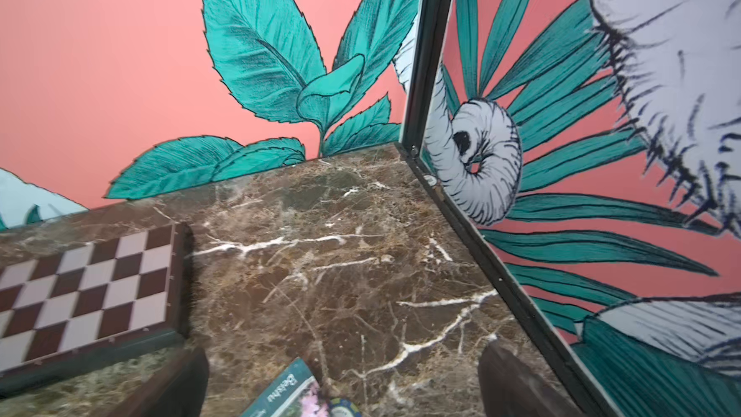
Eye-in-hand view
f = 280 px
Compared with the fingertips, the chequered board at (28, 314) sits off to the side by 13.1 inches left.
